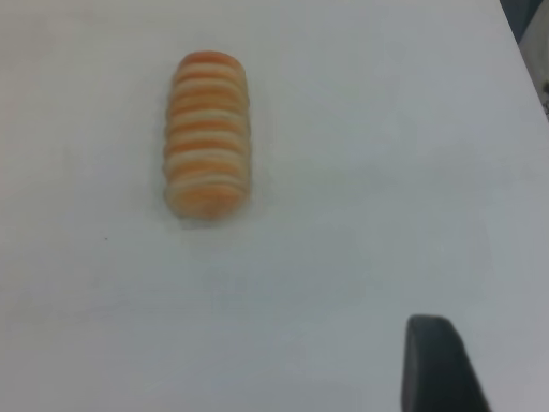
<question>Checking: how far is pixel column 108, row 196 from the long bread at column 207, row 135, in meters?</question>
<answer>0.087 m</answer>
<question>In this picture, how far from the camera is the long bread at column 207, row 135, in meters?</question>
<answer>0.469 m</answer>
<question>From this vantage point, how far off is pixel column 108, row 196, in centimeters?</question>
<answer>48.4 cm</answer>
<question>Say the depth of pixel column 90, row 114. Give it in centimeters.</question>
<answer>52.1 cm</answer>
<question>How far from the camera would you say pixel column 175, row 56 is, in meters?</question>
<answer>0.554 m</answer>
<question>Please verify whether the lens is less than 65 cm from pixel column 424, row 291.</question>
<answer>Yes</answer>
